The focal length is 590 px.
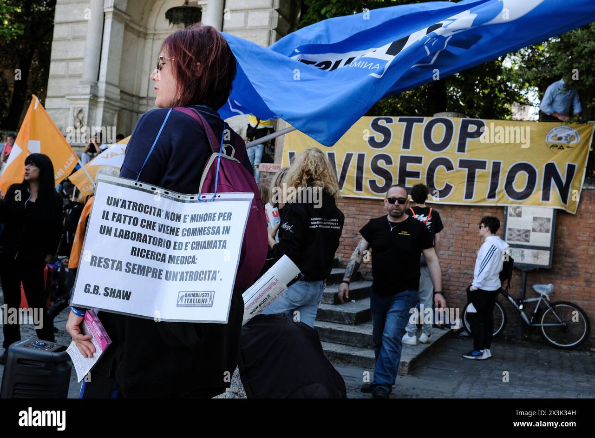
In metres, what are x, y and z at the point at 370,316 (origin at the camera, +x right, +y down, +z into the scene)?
(1.25, 1.66, 10.03)

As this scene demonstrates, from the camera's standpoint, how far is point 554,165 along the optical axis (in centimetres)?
1082

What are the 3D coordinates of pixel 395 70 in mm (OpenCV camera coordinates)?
(695, -1049, 4185)

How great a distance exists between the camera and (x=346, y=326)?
354 inches

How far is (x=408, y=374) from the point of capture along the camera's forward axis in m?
7.86

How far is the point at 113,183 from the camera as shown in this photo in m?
2.02

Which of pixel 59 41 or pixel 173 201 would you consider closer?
pixel 173 201

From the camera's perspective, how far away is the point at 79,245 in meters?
7.34

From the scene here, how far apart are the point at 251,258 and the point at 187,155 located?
446 millimetres

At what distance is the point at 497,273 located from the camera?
8980mm

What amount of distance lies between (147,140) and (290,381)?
1633 millimetres

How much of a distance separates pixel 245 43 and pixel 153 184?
2.29 m

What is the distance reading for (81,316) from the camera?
2.26 metres

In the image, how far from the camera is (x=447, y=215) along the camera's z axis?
11.6m

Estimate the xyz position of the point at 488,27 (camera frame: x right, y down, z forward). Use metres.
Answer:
(1.44, -1.44, 4.44)

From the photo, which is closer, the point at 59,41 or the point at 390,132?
the point at 390,132

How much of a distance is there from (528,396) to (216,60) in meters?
6.28

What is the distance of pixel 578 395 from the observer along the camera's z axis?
728 cm

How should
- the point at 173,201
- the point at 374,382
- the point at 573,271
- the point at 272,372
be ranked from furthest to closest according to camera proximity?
the point at 573,271 → the point at 374,382 → the point at 272,372 → the point at 173,201

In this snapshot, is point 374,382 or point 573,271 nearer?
point 374,382

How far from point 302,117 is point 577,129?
349 inches

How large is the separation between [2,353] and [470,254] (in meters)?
8.22

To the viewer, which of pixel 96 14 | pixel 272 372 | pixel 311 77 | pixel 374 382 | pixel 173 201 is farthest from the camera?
pixel 96 14
